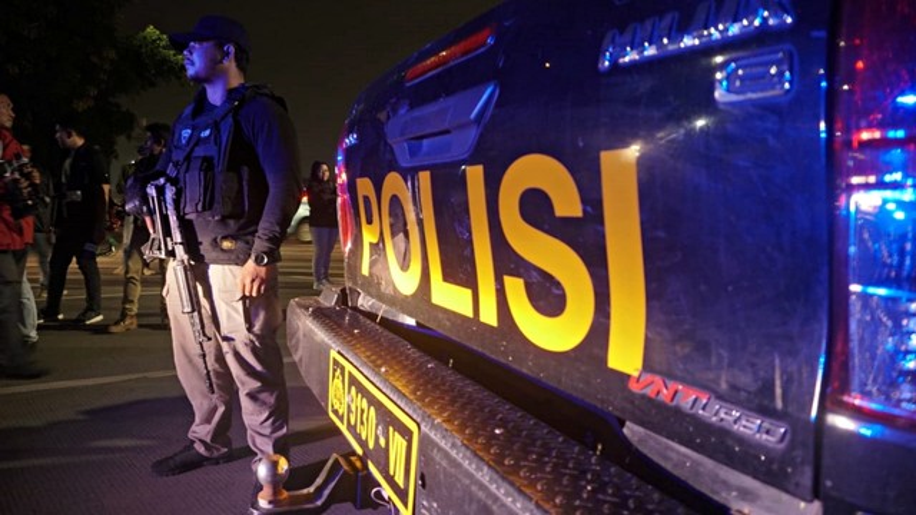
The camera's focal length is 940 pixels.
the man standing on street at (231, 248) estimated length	6 feet
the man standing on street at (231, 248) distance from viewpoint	12 feet
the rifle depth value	12 feet
